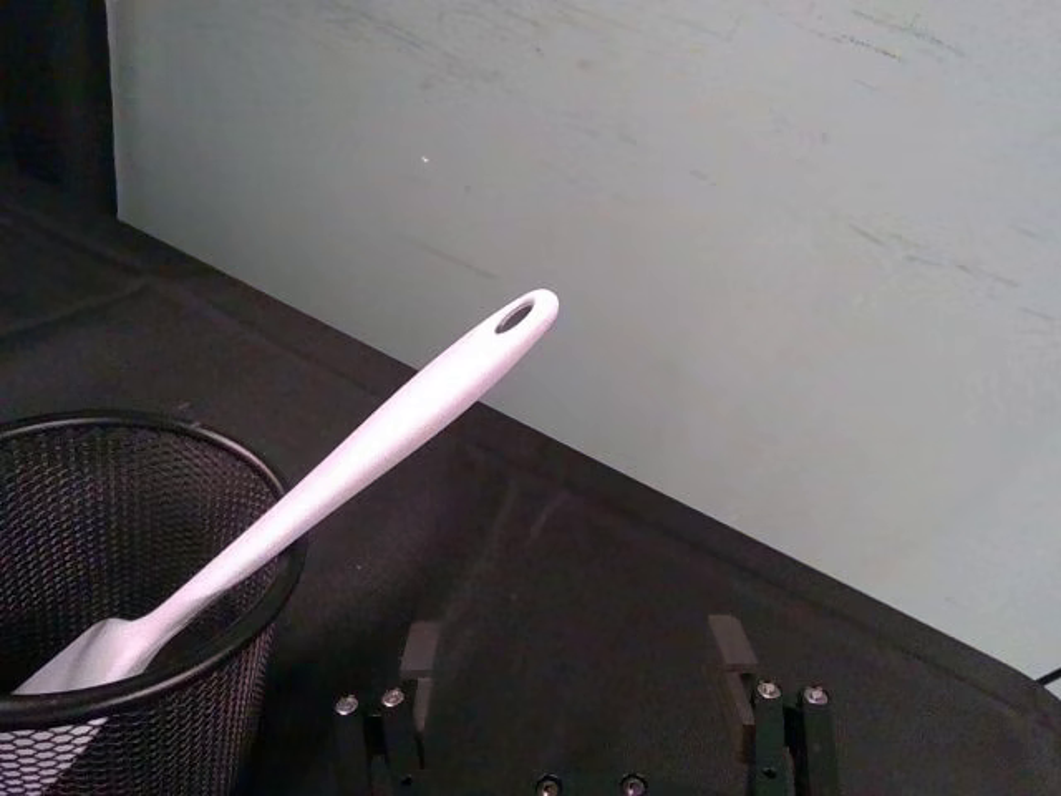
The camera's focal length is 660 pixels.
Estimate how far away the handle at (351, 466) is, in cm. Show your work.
Actual size ~ 1.1 cm
Edge pixels: (336, 448), (367, 485)
Size in pixels = sqrt((367 - 336)**2 + (485 - 448)**2) = 48 px
Distance from the camera = focal length * actual size / size in pixels = 660 * 1.1 / 48 = 15.1 cm
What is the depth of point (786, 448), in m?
0.68
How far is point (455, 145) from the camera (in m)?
0.66
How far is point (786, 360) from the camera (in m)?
0.64
